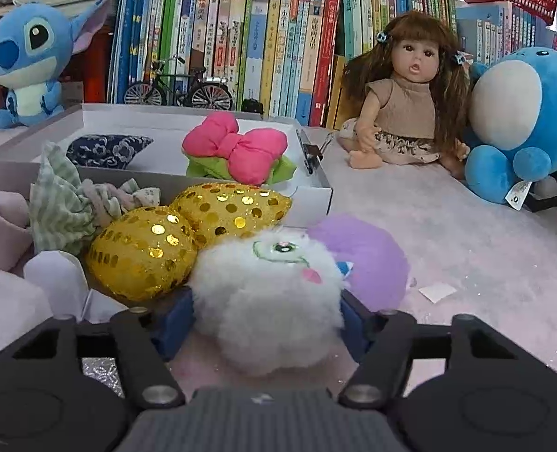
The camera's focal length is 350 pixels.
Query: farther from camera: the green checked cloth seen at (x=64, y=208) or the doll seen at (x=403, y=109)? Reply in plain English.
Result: Of the pair the green checked cloth seen at (x=64, y=208) and the doll seen at (x=403, y=109), the one farther out is the doll.
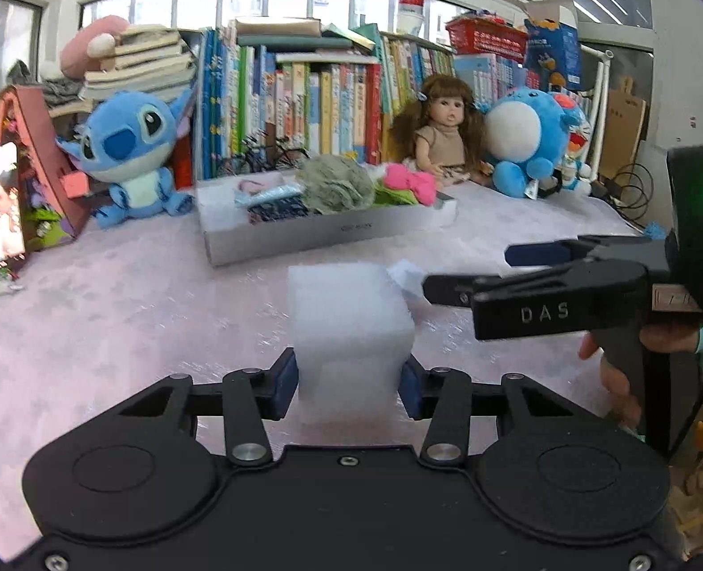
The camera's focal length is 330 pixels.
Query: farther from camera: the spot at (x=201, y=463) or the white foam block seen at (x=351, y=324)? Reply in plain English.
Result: Of the pair the spot at (x=201, y=463) and the white foam block seen at (x=351, y=324), the one farther out is the white foam block seen at (x=351, y=324).
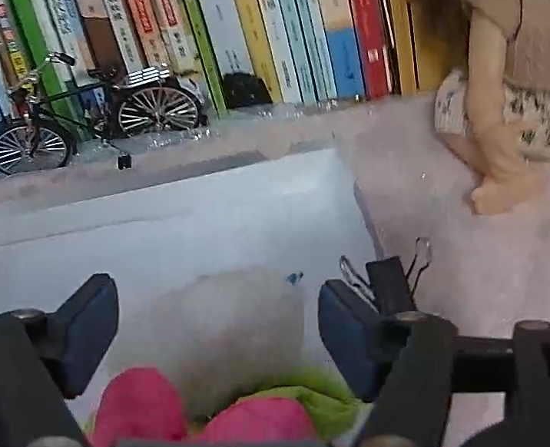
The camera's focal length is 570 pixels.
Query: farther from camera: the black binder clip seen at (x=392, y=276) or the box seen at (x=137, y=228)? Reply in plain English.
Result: Of the pair the black binder clip seen at (x=392, y=276) and the box seen at (x=137, y=228), the one farther out is the box.
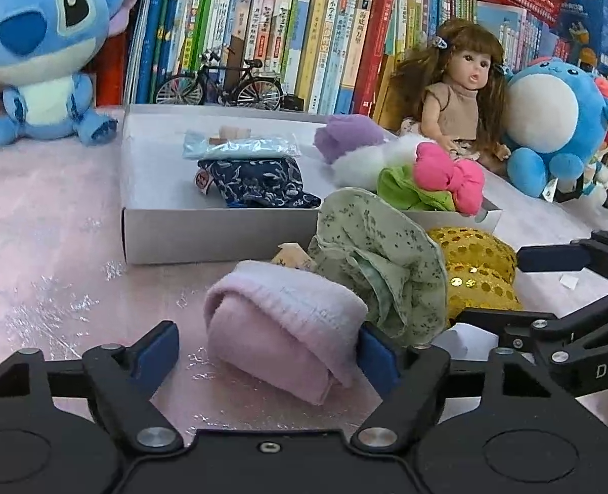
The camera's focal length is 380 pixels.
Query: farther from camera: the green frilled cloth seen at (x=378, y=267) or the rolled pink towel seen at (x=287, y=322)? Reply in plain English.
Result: Of the pair the green frilled cloth seen at (x=378, y=267) and the rolled pink towel seen at (x=287, y=322), the one farther out is the green frilled cloth.
